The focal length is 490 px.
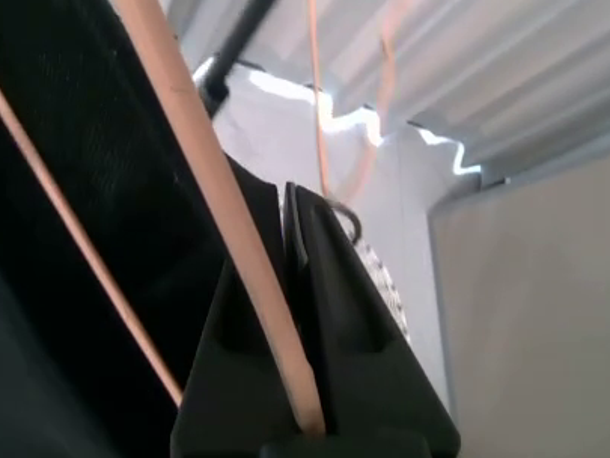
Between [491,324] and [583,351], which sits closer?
[583,351]

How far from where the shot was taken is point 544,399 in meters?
1.252

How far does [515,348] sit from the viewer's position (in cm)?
133.3

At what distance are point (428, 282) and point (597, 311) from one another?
1.504 ft

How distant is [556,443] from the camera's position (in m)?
1.211

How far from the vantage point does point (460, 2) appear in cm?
114.4

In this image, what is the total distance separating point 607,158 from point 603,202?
0.108 m

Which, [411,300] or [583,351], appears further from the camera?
[411,300]

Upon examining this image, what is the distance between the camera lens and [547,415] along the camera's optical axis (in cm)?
123.8

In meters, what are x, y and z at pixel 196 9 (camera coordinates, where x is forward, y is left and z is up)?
(1.166, 0.268, 0.542)

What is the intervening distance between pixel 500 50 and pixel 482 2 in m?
0.158

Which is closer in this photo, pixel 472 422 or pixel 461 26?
pixel 461 26

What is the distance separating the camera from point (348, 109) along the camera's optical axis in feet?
5.022

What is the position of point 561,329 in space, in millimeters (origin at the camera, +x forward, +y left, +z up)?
(1256, -605, -238)

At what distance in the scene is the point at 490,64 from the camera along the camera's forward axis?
1324 mm

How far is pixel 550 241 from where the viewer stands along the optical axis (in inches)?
51.89

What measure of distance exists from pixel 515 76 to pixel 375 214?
542 mm

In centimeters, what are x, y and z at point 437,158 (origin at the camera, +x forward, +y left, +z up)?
(174.2, -44.6, 24.2)

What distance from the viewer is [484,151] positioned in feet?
5.675

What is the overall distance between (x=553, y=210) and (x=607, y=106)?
1.157 feet

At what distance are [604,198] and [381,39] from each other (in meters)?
0.653
